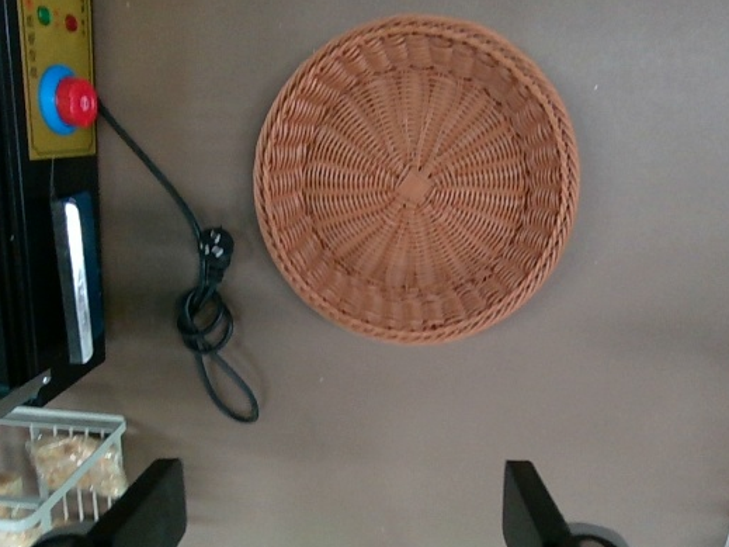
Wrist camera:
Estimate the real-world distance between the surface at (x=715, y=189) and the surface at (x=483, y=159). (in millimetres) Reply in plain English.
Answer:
Just about 229 mm.
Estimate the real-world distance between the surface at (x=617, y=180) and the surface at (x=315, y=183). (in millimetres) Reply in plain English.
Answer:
Just about 296 mm.
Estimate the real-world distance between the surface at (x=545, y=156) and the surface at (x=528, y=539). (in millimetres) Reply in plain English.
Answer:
Just about 428 mm.
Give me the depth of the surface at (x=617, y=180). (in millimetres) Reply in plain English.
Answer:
I'd estimate 523 mm.
